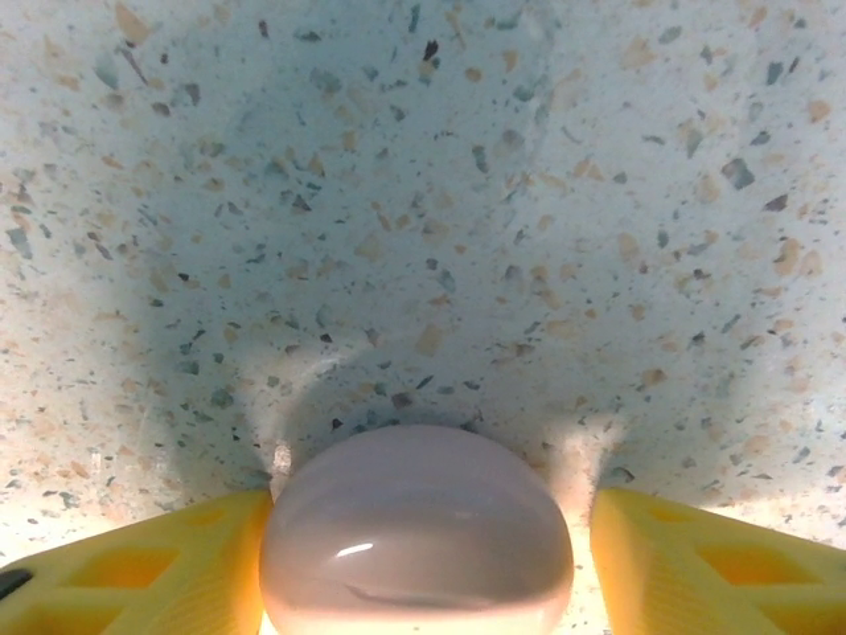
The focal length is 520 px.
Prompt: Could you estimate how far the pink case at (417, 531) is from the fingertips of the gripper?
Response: 2.1 centimeters

